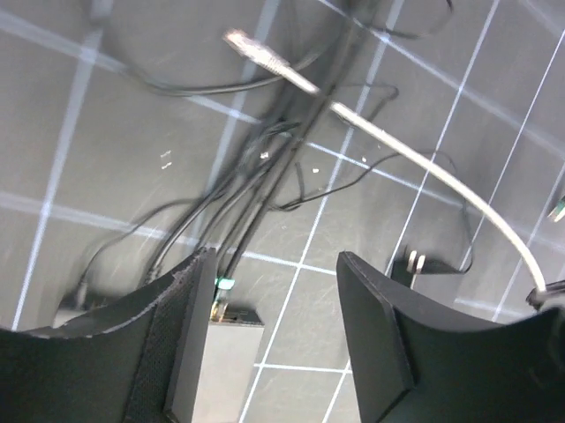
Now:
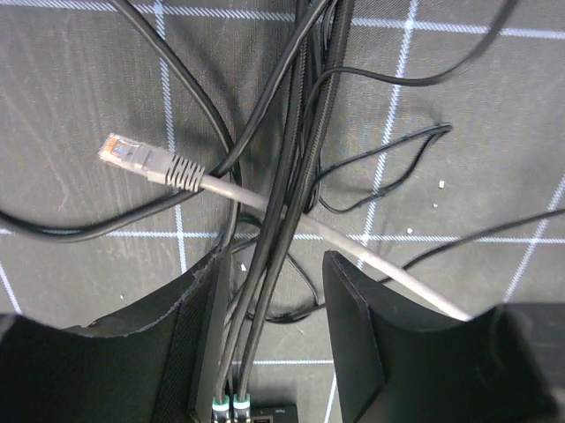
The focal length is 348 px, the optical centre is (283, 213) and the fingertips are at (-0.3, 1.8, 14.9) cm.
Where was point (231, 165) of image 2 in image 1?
[302, 68]
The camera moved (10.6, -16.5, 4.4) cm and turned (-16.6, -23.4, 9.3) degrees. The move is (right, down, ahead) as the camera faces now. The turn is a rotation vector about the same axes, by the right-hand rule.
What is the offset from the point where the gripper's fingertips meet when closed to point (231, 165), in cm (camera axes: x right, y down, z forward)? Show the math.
Same point in image 1: (302, 68)
Lens distortion: small
With the camera's turn undone = (302, 68) rotated by (16.6, 23.4, -9.3) degrees = (434, -114)
Disparity in y = -114 − 165 = -279 px
Pixels from centre = -114 − 213 = -327 px
Depth = (focal length × move down − pixels from centre × move ahead) ÷ disparity = (348 × (-16.5) − (-327) × 4.4) ÷ (-279) = (-5742 − (-1438.8)) ÷ (-279) = -4303.2 ÷ (-279) = 15.4 cm
Right of the camera = (x − centre x) × depth ÷ focal length = (231 − 283) × 15.4 ÷ 348 = -2.3 cm
Down from the camera = (y − centre y) × depth ÷ focal length = (165 − 213) × 15.4 ÷ 348 = -2.1 cm
Offset = (right, down, depth) − fingertips = (-2.3, -2.1, 15.4) − (-0.3, 1.8, 14.9) = (-2.0, -3.9, 0.5) cm
Between the fingers? no
